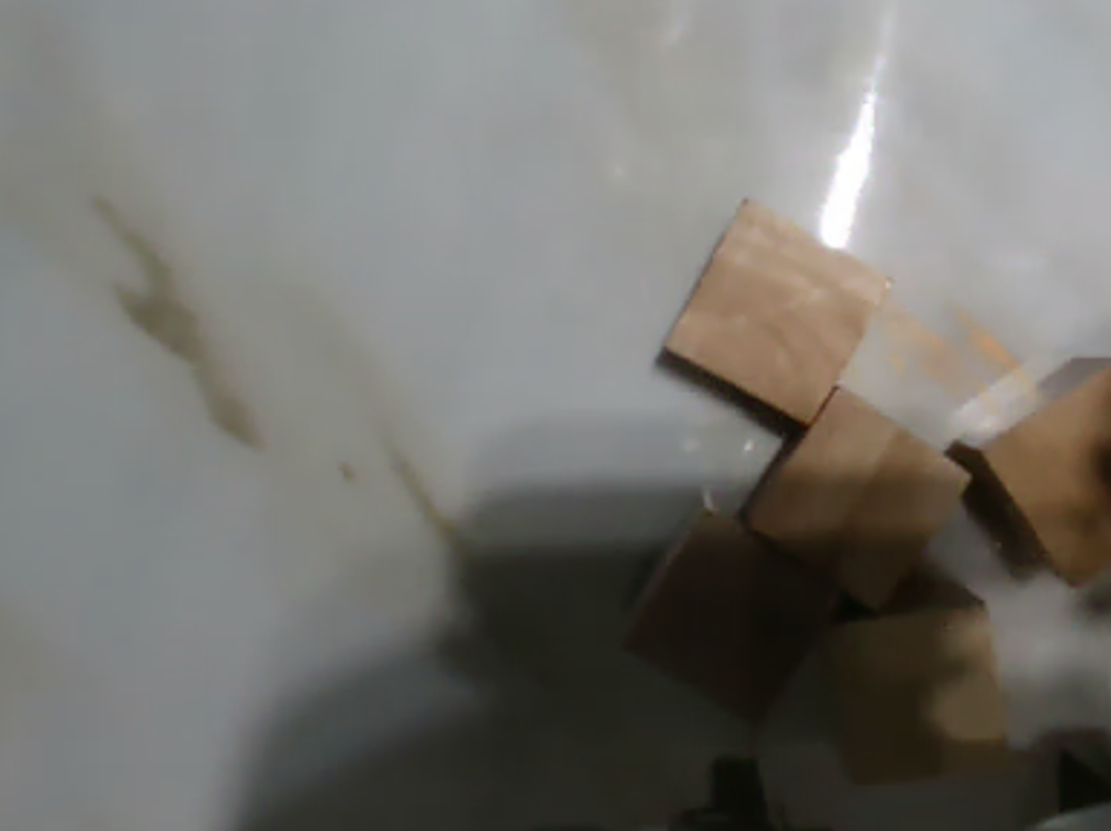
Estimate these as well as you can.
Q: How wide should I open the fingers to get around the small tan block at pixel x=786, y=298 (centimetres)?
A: About 2.9 cm
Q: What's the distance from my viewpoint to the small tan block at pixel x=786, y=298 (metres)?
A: About 0.227 m
